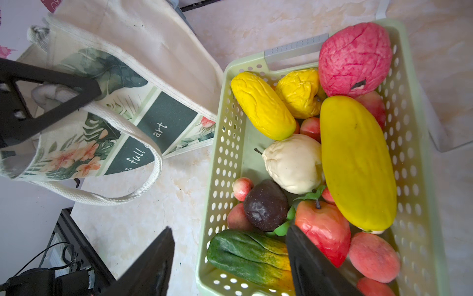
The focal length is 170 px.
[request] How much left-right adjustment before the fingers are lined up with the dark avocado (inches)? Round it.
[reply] right: 2in
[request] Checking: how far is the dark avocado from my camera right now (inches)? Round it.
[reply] ~8in
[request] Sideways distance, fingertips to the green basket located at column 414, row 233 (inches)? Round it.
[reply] right: 6in
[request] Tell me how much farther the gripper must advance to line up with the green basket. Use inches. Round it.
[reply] ~1in
